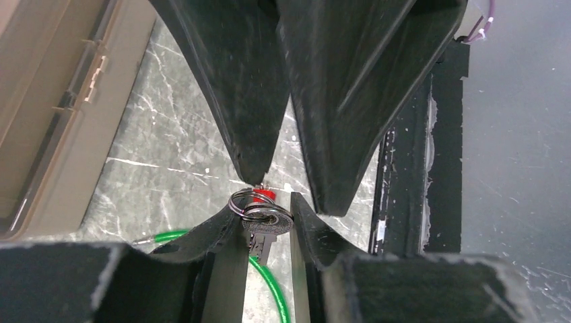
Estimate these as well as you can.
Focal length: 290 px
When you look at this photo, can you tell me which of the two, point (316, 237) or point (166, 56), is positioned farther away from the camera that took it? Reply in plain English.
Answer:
Between point (316, 237) and point (166, 56), the more distant from the lens is point (166, 56).
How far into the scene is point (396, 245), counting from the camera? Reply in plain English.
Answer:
The estimated depth of point (396, 245) from the camera is 0.411 metres.
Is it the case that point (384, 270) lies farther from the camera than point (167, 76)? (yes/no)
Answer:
no
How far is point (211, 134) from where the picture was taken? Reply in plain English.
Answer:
Point (211, 134) sits 0.462 metres from the camera.
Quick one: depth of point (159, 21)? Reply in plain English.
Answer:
Point (159, 21) appears at a camera distance of 0.522 metres.
